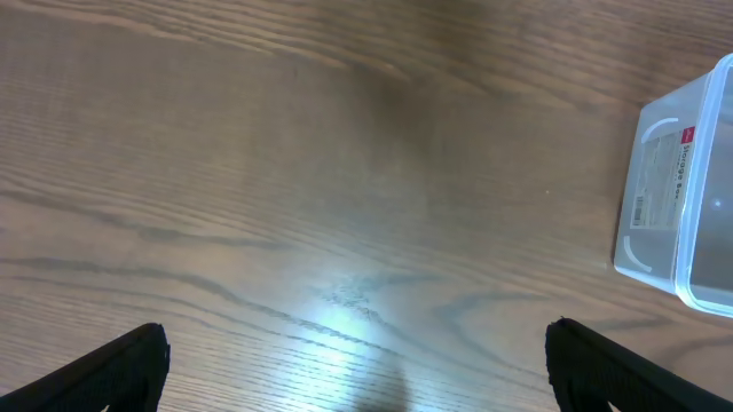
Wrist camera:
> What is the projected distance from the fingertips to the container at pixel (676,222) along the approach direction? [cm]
15.2 centimeters
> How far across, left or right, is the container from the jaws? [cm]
21.2 centimeters to the right
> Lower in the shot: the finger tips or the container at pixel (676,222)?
the finger tips
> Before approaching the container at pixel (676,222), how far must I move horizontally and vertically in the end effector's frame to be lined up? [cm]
21.2 centimeters to the right; 4.9 centimeters down
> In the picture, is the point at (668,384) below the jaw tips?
yes
